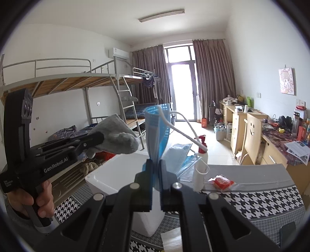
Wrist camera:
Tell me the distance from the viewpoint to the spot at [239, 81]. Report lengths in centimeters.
Approx. 235.4 centimeters.
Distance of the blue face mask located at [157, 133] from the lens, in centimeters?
Approx. 10.5 centimeters.
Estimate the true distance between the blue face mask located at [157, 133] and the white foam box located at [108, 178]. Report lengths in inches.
Approx. 10.4 inches.
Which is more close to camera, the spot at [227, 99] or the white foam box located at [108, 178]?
The white foam box located at [108, 178].
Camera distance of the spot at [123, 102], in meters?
Approx. 2.130 meters.
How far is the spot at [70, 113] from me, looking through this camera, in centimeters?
Approx. 195.2 centimeters.
